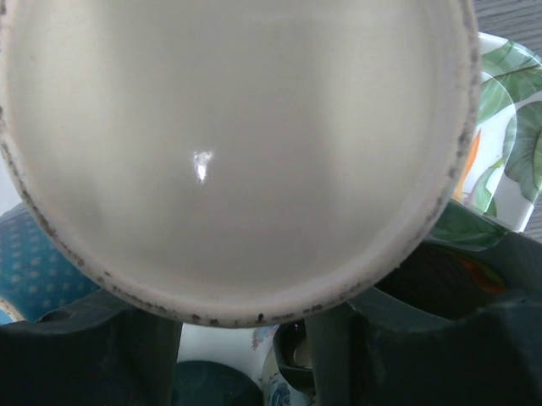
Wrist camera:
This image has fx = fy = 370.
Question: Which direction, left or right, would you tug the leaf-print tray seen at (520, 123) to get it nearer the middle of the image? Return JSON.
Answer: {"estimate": "left"}

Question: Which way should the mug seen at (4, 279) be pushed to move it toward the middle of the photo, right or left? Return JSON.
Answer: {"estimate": "right"}

